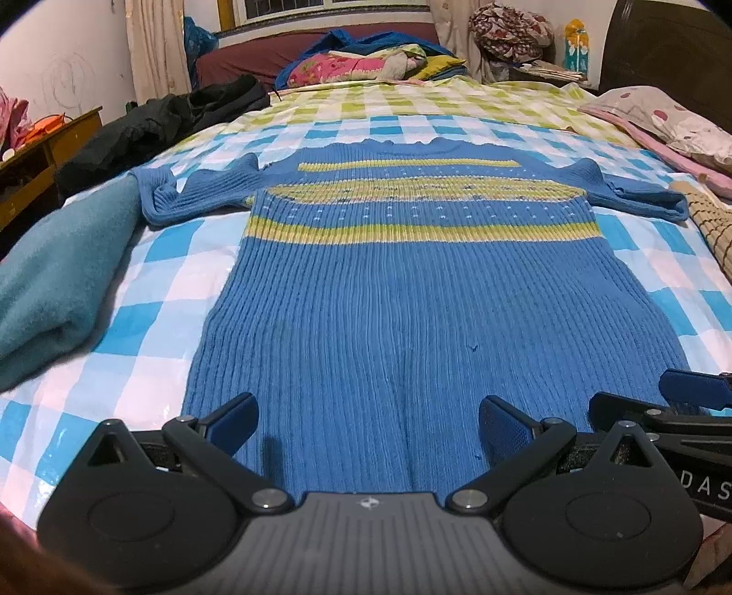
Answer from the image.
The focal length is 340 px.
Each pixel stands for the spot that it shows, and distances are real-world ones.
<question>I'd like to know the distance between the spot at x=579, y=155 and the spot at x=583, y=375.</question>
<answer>~49.7cm</answer>
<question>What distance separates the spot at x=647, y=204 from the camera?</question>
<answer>It's 30.1cm away.</answer>
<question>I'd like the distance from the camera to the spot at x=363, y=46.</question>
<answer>Approximately 147.1cm.</answer>
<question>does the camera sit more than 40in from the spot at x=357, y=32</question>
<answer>yes</answer>
